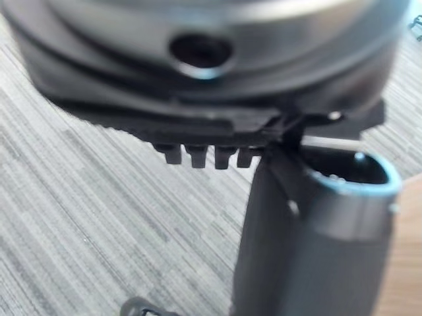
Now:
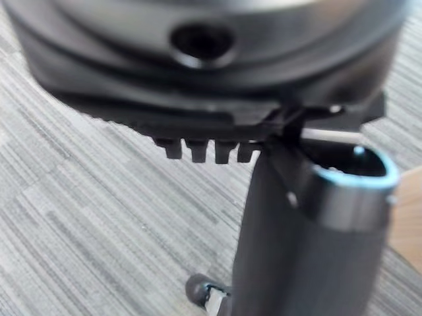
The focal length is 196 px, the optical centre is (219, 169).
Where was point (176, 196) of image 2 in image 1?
[128, 209]
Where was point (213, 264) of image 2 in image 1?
[156, 286]
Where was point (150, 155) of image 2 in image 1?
[107, 164]
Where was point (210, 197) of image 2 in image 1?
[164, 213]
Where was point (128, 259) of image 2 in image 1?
[62, 273]
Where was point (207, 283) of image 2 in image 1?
[144, 307]
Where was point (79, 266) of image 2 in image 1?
[7, 276]
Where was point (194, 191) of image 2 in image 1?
[148, 206]
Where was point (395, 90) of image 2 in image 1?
hidden
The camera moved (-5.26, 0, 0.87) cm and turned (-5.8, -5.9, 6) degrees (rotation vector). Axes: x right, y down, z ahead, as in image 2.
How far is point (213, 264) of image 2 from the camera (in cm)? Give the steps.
Match in image 1: (156, 286)
Lens distortion: small
With the camera's turn undone = (156, 286) rotated by (5.8, 5.9, -6) degrees = (191, 263)
Disparity in x = 191 - 213 = -22 px
Pixels from centre = 191 - 219 = -28 px
Depth = (focal length * move right - pixels from centre * move ahead) / disparity = (196 * (-5.26) - (-28) * 0.87) / (-22) = (-1030.96 - (-24.36)) / (-22) = -1006.6 / (-22) = 45.8 cm
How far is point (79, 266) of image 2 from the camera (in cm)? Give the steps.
Match in image 1: (7, 276)
Lens distortion: too large to triangulate
Depth: about 44.6 cm
